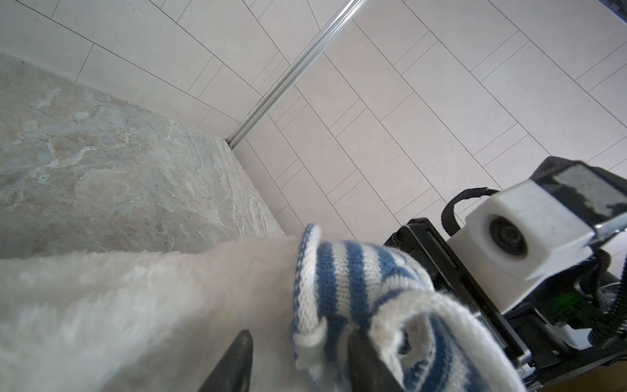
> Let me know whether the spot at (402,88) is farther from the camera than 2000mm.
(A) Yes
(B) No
B
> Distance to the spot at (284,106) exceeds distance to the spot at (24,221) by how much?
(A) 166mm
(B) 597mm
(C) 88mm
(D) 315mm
B
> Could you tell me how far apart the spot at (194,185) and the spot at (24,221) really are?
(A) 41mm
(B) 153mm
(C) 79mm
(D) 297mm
D
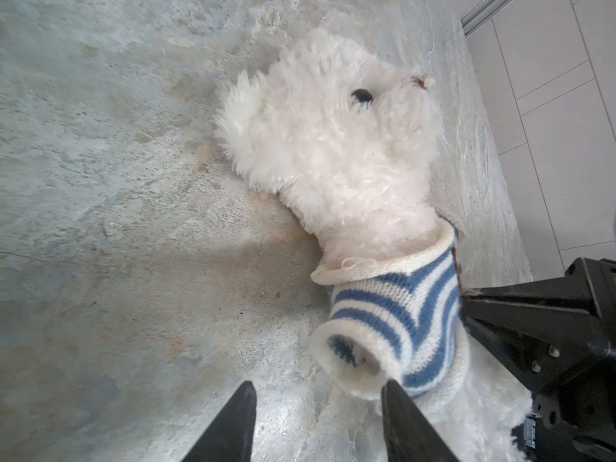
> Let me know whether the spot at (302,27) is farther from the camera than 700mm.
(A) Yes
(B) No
B
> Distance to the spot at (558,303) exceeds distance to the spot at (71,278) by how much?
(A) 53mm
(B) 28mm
B
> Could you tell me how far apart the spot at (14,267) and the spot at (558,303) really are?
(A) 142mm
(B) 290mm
B
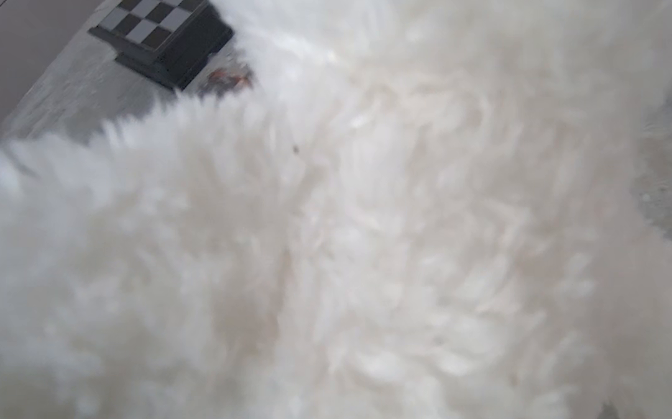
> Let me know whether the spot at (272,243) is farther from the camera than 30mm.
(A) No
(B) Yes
B
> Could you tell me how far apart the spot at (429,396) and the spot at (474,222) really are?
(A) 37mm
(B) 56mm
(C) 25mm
C
